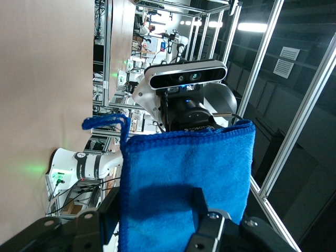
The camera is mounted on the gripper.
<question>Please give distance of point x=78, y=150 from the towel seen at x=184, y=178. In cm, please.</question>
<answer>about 130.7 cm</answer>
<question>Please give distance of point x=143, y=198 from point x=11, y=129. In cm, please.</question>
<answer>about 64.0 cm</answer>
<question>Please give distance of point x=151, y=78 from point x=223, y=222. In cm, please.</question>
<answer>about 19.1 cm</answer>
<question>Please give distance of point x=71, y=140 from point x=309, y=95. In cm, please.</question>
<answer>about 122.3 cm</answer>
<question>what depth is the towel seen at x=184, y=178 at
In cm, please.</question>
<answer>about 15.1 cm</answer>
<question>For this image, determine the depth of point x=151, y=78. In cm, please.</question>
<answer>about 25.5 cm</answer>
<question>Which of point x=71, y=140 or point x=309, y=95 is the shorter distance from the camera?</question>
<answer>point x=309, y=95</answer>
